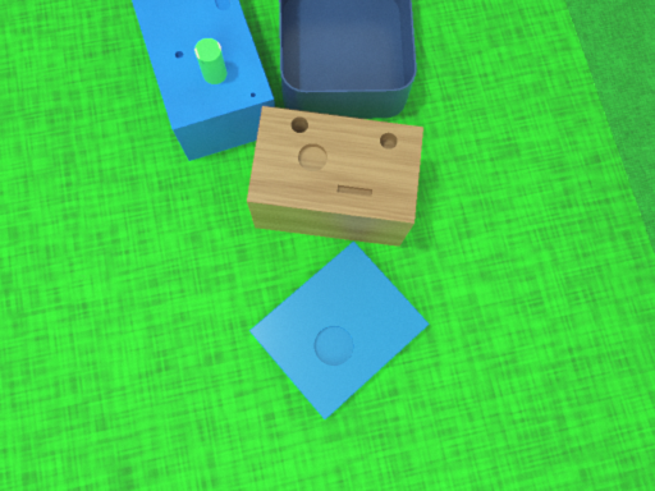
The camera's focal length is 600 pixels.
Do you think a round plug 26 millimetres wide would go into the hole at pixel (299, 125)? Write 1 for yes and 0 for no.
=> 0
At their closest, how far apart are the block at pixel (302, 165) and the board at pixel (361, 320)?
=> approximately 4 millimetres
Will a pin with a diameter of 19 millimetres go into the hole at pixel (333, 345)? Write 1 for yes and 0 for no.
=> 1
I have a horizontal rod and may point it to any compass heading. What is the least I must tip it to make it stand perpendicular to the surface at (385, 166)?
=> approximately 90 deg
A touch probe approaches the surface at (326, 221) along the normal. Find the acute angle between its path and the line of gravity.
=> approximately 90 deg
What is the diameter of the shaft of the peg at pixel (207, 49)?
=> approximately 20 millimetres
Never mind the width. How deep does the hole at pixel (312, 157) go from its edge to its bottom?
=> approximately 7 millimetres
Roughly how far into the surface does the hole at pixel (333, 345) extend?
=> approximately 5 millimetres
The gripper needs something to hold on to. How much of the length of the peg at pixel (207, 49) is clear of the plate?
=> approximately 36 millimetres
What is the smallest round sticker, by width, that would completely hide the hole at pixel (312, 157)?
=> approximately 23 millimetres
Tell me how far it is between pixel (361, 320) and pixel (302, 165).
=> approximately 139 millimetres
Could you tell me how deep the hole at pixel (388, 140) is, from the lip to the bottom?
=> approximately 14 millimetres
